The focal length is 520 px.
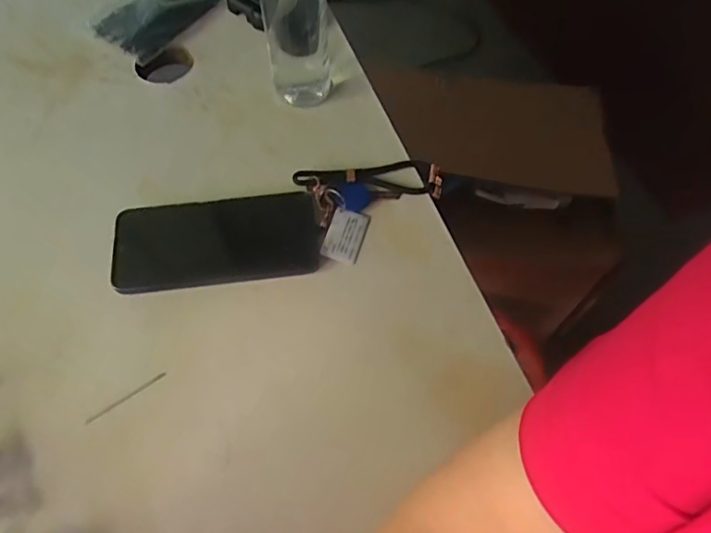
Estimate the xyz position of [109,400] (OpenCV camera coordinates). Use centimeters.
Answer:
(-17.8, 9.7, 37.7)

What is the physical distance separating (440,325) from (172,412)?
0.21 meters

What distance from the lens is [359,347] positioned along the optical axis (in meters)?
0.40

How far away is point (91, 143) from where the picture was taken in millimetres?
501

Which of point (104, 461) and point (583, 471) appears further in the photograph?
point (104, 461)

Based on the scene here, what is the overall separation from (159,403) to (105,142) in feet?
0.89

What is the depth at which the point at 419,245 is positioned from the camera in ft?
1.47

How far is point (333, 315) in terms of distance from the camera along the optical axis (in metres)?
0.41

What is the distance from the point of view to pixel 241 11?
568 mm

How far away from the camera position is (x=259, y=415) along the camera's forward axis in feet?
1.23

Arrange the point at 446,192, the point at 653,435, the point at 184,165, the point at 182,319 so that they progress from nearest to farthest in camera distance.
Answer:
the point at 653,435, the point at 182,319, the point at 184,165, the point at 446,192

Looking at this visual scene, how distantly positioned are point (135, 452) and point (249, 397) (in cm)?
8.5

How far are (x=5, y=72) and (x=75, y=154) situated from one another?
0.13 metres

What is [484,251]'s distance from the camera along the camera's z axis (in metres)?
0.92

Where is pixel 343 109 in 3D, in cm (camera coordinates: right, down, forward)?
(-1.2, -15.1, 50.1)

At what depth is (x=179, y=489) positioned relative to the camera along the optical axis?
35.4 cm

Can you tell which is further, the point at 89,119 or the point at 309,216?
the point at 89,119

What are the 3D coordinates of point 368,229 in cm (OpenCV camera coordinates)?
(1.2, -3.2, 45.4)

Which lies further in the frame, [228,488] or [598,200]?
[598,200]

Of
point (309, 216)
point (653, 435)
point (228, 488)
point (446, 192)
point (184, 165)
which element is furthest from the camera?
point (446, 192)

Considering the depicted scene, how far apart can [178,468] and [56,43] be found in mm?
461

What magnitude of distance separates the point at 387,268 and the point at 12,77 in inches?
16.99

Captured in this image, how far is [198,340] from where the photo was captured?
397mm
